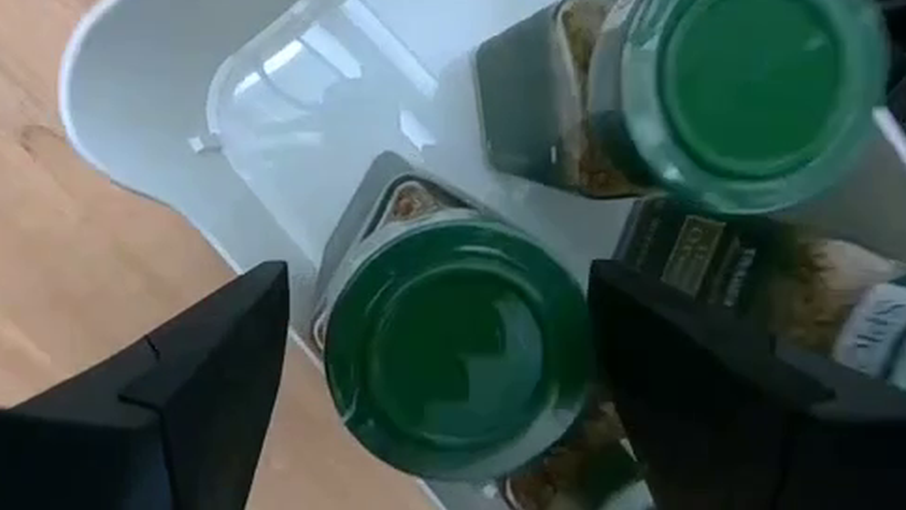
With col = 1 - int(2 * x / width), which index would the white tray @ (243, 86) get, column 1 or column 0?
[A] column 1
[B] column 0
[A] column 1
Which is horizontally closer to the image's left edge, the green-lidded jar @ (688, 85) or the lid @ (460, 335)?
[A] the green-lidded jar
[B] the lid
[B] the lid
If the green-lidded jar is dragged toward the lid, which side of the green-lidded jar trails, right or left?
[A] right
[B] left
[A] right
